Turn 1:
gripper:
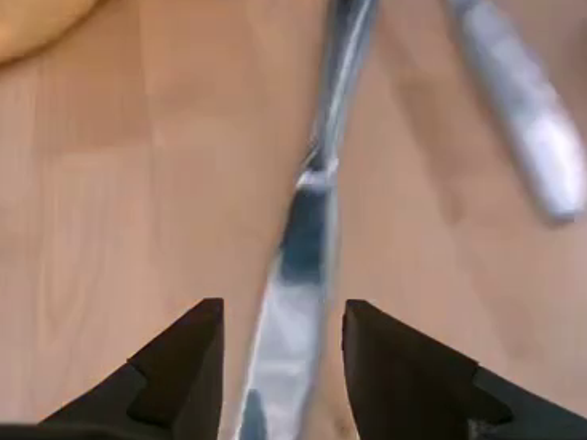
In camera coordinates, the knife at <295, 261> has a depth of 6.7 in.
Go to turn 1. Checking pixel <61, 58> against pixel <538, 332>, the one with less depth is pixel <538, 332>.
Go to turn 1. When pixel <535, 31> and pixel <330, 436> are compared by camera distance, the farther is pixel <535, 31>.
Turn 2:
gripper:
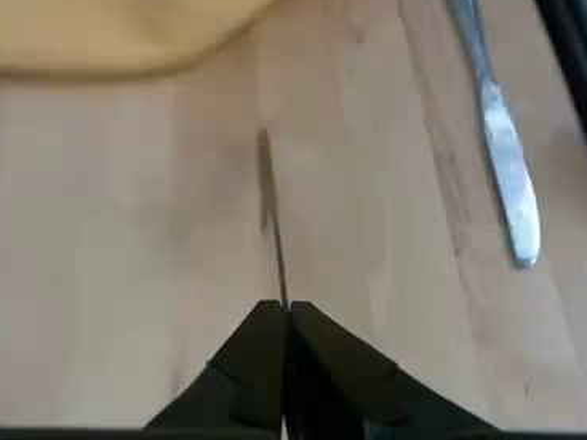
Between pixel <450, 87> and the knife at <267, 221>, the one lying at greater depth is pixel <450, 87>.
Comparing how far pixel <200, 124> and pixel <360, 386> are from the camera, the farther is pixel <200, 124>.
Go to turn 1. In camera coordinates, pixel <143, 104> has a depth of 8.0 in.
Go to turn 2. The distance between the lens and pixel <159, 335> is 9.1 in.
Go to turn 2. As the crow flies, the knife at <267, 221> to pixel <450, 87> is 5.7 in.
